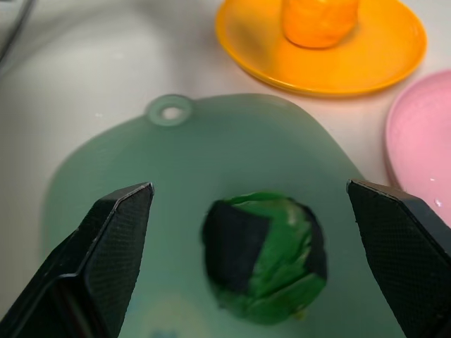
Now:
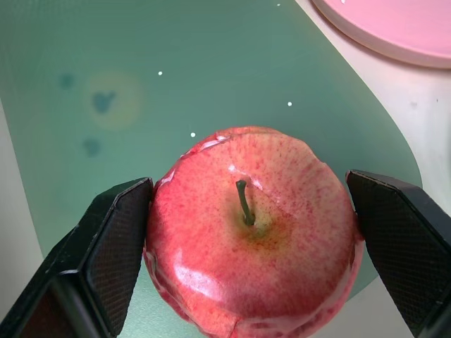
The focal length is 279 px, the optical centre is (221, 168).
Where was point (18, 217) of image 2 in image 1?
out of view
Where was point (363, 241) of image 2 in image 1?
on the gripper
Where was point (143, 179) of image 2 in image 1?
on the gripper
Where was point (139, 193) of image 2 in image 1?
on the gripper
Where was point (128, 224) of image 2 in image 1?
on the gripper
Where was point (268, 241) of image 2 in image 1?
moved
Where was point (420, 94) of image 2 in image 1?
out of view
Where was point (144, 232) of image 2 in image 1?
on the gripper
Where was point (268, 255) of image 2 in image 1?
out of view
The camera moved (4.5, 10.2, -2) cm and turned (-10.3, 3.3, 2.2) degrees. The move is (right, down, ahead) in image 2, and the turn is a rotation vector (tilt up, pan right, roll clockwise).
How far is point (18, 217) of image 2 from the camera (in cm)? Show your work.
Same point in image 1: out of view, so can't triangulate
Depth ~ 15.5 cm
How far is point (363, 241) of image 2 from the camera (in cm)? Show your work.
Same point in image 1: it moves with the camera, so can't triangulate
Depth ~ 8.7 cm
